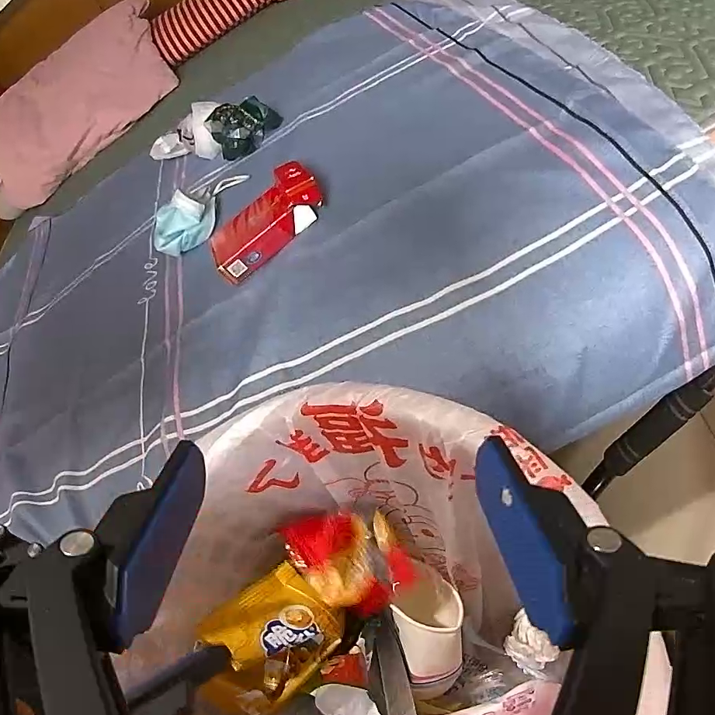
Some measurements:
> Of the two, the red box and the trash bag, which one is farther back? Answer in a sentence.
The more distant is the red box.
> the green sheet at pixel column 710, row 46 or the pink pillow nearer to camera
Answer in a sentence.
The green sheet is closer to the camera.
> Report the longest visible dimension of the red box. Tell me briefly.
Around 10.2 centimetres long.
